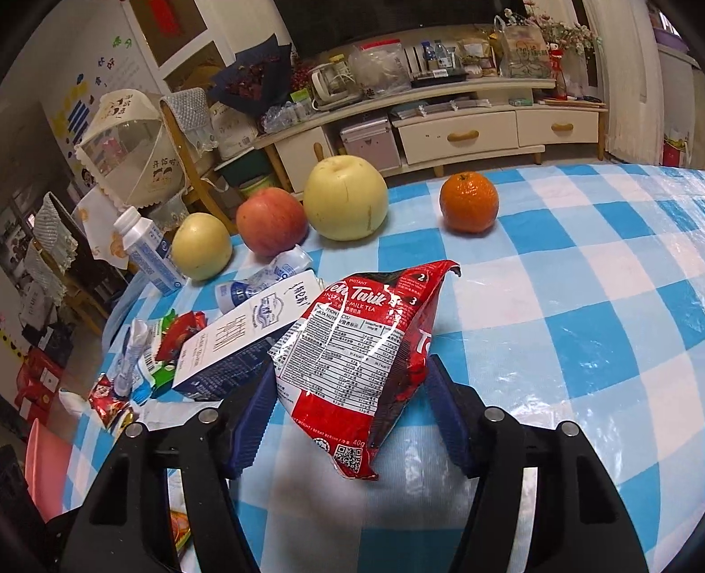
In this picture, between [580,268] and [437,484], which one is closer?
[437,484]

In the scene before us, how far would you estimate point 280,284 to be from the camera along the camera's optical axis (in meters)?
0.20

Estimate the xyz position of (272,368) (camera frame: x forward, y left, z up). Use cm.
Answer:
(11.0, 3.4, -3.5)

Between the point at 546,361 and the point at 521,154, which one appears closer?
the point at 546,361

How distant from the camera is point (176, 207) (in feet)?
3.74

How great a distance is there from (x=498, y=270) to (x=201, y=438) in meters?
0.20

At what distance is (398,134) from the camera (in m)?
1.07

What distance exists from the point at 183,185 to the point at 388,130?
103.7 centimetres

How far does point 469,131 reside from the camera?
0.98 m

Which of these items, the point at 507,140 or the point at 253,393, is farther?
the point at 507,140

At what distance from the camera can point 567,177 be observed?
0.22m

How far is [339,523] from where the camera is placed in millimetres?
101

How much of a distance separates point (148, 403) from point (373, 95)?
48.19 inches

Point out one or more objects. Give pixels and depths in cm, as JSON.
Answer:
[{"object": "checked tablecloth", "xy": [577, 308], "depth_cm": 13.3}]

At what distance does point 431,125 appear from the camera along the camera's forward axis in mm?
990

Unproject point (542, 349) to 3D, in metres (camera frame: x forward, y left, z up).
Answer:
(0.128, -0.109, -0.036)

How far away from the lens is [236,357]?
0.16 metres

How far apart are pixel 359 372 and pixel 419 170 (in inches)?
49.92
